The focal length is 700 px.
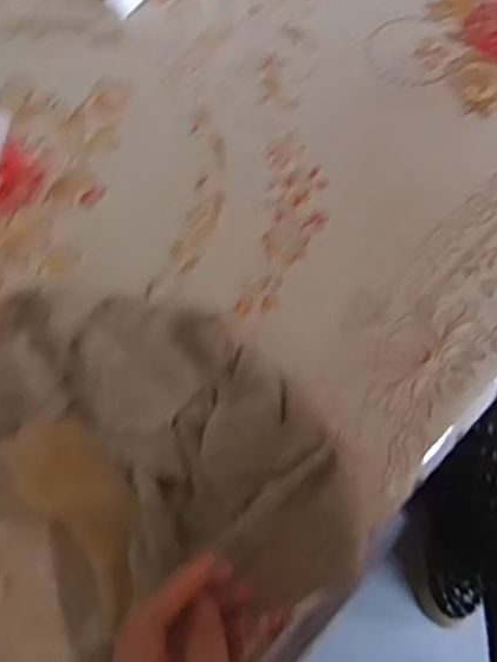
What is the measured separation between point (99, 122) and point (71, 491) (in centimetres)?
30.0

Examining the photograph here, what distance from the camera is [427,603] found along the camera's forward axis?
0.878m

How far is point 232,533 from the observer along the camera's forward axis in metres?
0.443

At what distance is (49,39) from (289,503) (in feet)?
1.575

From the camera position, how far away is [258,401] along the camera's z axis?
1.536ft

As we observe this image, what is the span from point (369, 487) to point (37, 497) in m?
0.204

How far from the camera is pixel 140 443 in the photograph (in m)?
0.468

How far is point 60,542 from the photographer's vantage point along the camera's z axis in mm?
471

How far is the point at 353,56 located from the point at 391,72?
38mm

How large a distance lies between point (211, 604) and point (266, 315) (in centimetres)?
18.7

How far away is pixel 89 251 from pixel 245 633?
280 mm

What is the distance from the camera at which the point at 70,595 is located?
459 mm

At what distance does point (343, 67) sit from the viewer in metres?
0.588

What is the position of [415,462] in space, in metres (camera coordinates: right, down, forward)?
(0.111, 0.082, 0.461)

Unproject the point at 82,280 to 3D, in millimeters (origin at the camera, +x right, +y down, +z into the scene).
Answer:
(-115, -41, 531)

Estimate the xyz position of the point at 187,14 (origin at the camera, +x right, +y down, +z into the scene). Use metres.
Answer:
(-0.059, -0.306, 0.646)

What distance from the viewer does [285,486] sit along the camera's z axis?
1.481 feet

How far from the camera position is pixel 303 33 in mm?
599
